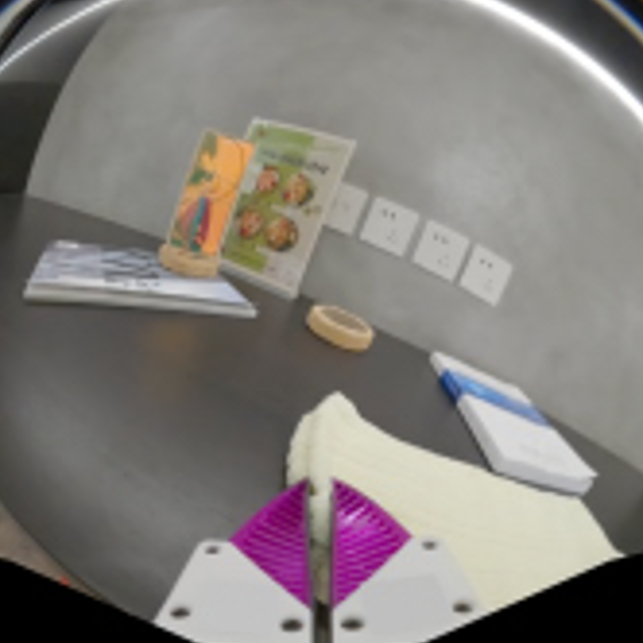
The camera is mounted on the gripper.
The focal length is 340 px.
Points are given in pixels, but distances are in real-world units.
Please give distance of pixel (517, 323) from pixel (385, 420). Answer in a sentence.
The distance from pixel (517, 323) to pixel (385, 420) is 43.3 centimetres.
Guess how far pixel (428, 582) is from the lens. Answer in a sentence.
From the lens, pixel (428, 582) is about 6.9 centimetres away.
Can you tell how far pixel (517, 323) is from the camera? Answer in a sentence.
Pixel (517, 323) appears at a camera distance of 59.4 centimetres.
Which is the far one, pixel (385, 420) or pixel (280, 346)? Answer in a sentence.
Of pixel (385, 420) and pixel (280, 346), the more remote from the camera is pixel (280, 346).
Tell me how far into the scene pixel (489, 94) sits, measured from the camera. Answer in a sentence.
Pixel (489, 94) has a depth from the camera of 50.9 centimetres.
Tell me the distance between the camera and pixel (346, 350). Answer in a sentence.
As far as I can tell, pixel (346, 350) is 47.4 centimetres from the camera.
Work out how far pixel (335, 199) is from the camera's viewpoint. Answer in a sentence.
The distance between the lens and pixel (335, 199) is 61.3 centimetres.
